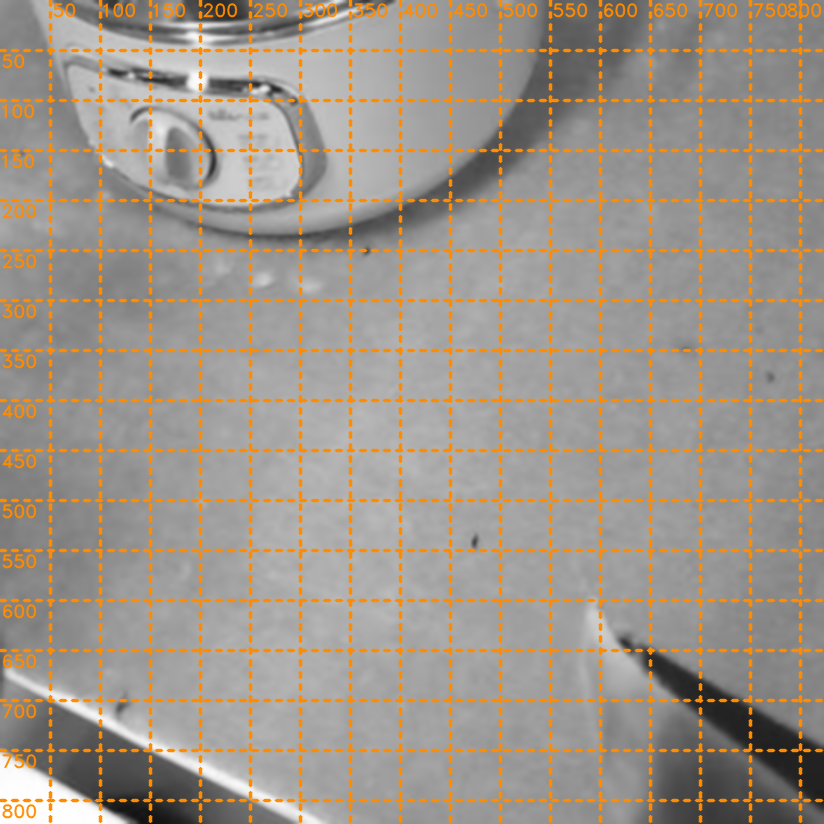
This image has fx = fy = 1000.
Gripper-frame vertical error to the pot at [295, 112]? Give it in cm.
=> 5.4 centimeters up
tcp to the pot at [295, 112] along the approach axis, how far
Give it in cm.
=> 31.9 centimeters
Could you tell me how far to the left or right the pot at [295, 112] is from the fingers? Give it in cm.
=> 0.5 centimeters to the left
